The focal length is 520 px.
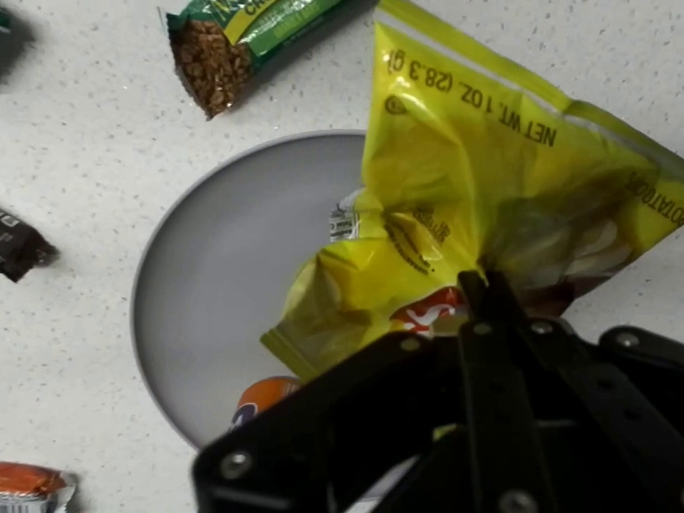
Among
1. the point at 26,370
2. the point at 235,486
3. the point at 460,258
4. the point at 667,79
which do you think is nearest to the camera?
the point at 235,486

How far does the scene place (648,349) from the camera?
0.113m

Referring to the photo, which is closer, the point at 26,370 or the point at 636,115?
the point at 636,115

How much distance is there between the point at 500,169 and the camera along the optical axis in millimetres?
146

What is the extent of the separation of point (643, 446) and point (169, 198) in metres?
0.282

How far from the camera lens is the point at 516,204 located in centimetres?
15.0

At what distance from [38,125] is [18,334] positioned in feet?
0.447

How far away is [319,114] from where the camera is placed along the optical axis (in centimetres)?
28.9

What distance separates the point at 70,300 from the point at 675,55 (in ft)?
1.244

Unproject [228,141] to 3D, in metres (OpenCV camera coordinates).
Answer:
(-0.063, -0.064, 0.297)

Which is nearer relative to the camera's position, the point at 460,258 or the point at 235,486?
the point at 235,486

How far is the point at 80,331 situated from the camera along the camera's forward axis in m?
0.347

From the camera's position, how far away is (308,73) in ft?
0.924

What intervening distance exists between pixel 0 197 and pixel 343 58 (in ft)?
0.687

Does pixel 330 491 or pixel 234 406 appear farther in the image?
pixel 234 406

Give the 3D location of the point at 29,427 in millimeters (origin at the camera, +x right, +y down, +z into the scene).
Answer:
(-212, 117, 377)

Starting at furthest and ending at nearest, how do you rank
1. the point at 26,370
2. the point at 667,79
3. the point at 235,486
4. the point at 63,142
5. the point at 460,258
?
the point at 26,370, the point at 63,142, the point at 667,79, the point at 460,258, the point at 235,486

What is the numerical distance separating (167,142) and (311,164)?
0.080 meters

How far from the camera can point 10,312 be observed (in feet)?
1.124

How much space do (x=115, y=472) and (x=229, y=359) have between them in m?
0.132

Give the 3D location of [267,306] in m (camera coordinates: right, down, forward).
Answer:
(-0.046, 0.031, 0.334)

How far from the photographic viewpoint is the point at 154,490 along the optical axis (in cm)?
39.7

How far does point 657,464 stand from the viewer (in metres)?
0.074
